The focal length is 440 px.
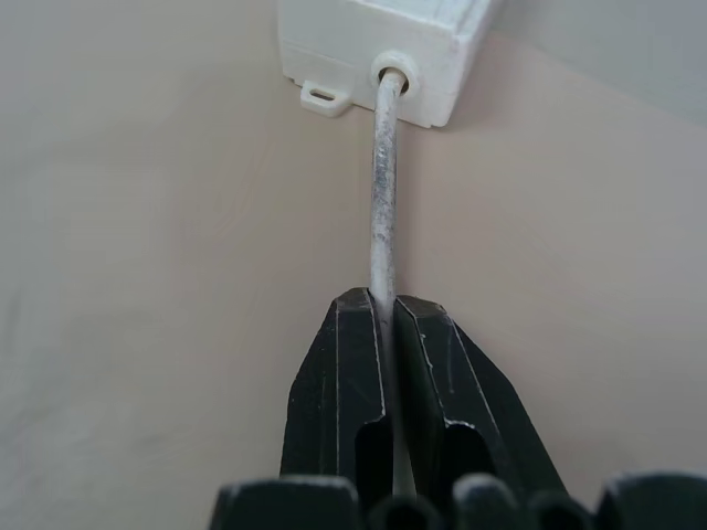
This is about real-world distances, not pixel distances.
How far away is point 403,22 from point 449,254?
0.190 feet

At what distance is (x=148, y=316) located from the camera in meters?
0.110

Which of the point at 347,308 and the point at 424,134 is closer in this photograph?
the point at 347,308

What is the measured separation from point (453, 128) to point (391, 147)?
0.041 m

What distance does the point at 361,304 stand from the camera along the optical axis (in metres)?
0.081

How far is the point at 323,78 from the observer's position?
12.1cm

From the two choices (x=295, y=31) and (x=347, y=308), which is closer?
(x=347, y=308)

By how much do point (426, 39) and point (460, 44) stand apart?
12mm

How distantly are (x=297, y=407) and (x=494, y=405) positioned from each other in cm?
2.9

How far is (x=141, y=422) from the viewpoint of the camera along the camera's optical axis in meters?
0.099

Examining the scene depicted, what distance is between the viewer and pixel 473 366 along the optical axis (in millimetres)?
68

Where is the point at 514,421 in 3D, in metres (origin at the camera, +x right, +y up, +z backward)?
(0.024, -0.022, -0.062)

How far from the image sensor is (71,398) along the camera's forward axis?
0.100 metres

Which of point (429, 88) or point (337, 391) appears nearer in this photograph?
point (337, 391)

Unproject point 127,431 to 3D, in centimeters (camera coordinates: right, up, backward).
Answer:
(-5.0, -3.8, -9.8)

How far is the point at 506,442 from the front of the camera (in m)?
0.059

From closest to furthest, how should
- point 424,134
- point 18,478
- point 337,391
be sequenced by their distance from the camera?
point 337,391 → point 18,478 → point 424,134

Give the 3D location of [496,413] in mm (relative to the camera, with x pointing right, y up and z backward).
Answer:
(21, -21, -63)

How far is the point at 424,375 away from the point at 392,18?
3.23 inches

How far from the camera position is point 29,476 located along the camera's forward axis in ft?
0.302

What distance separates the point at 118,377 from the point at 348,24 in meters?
0.102

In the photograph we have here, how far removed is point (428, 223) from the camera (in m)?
0.121

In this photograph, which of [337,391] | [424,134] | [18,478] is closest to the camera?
[337,391]
